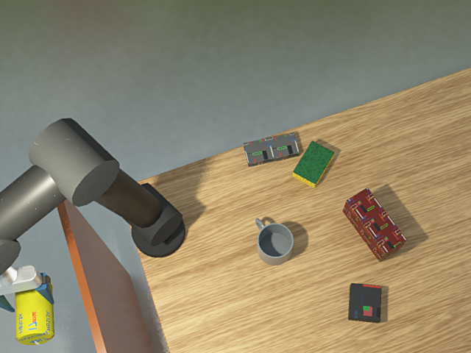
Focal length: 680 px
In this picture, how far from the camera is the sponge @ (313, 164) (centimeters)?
175 cm

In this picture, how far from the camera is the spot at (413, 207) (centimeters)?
174 cm

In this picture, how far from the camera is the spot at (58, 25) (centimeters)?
301 cm

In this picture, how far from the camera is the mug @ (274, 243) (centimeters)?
171 cm

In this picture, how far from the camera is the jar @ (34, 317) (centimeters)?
139 cm

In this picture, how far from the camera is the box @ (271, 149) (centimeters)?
178 cm

